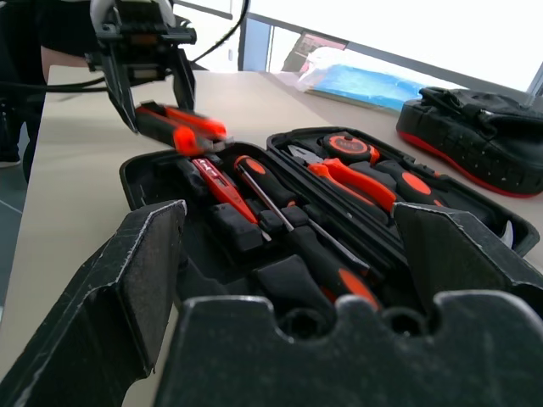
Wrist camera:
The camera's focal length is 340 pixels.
The point at (146, 255) or the point at (303, 253), farther from camera?

The point at (303, 253).

Tell me the distance between the camera and the point at (261, 271).

0.207 m.

Can you tell if the point at (78, 297) is more than 0.1 m away from the camera? Return a boolean.

False

What distance is there between the point at (261, 271) and the point at (530, 239)?

0.220 m.

